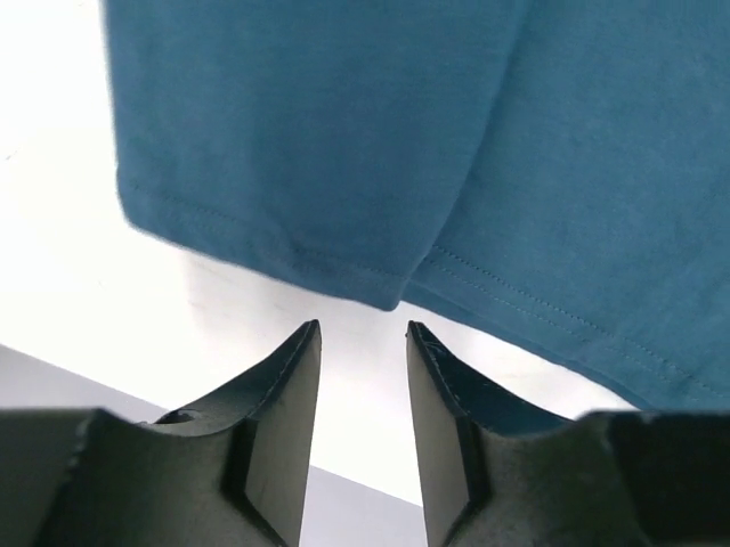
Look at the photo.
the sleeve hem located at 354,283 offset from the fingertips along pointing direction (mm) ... 25
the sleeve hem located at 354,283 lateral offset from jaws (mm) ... 4 left
